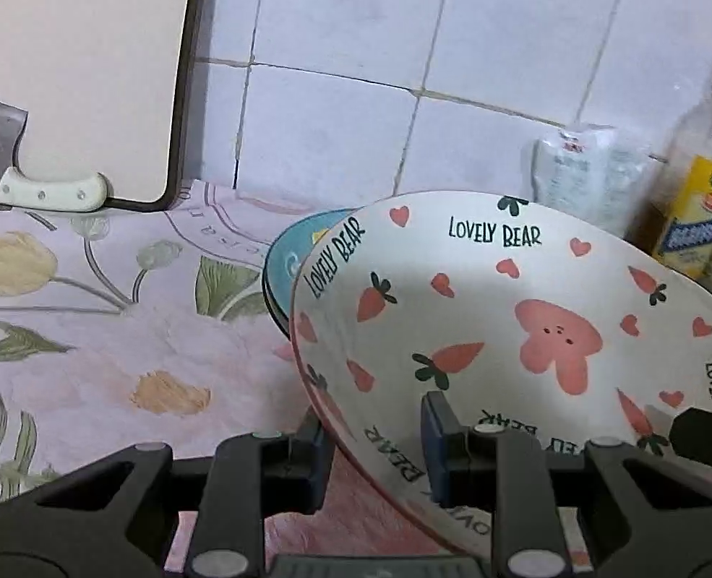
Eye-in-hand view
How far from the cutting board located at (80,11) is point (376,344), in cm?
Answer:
About 38 centimetres.
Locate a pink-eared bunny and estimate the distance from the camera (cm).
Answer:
This photo doesn't show any pink-eared bunny.
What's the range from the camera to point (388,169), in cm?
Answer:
The camera is 49 centimetres from point (388,169).
